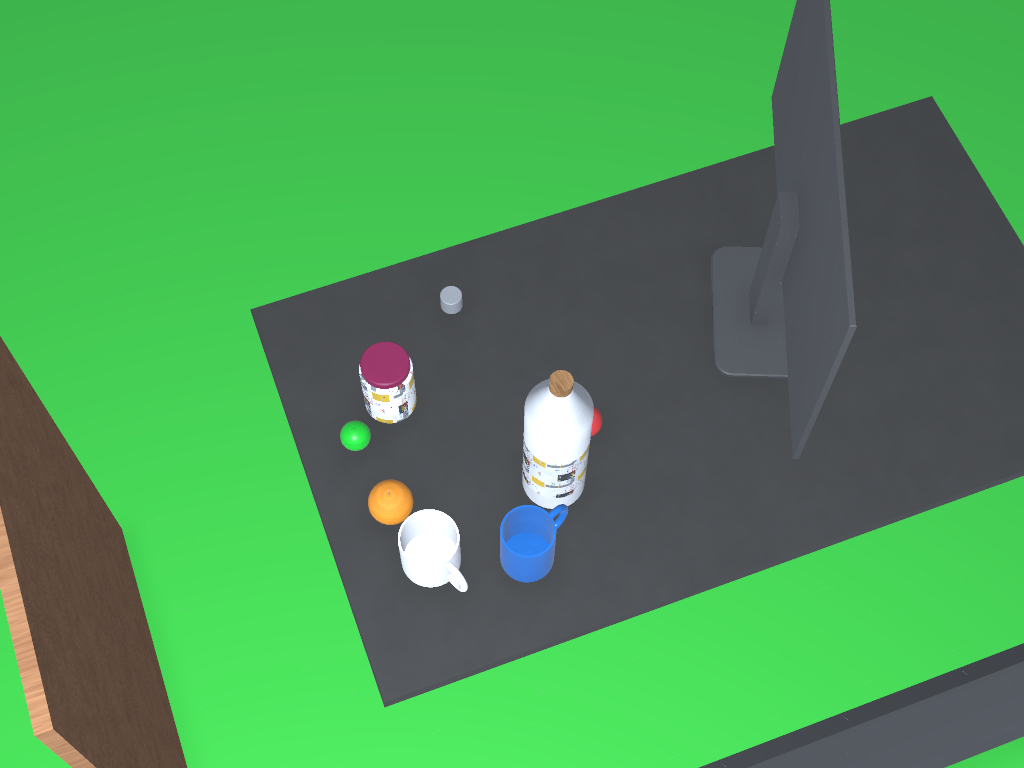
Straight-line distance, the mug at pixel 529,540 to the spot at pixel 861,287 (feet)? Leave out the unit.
2.1
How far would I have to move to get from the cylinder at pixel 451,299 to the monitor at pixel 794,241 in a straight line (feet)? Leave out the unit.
1.7
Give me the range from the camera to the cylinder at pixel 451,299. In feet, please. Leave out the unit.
7.2
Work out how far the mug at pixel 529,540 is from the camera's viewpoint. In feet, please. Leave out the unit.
6.8
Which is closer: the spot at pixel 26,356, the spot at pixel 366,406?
spot at pixel 366,406
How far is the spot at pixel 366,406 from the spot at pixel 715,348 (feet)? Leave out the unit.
1.7
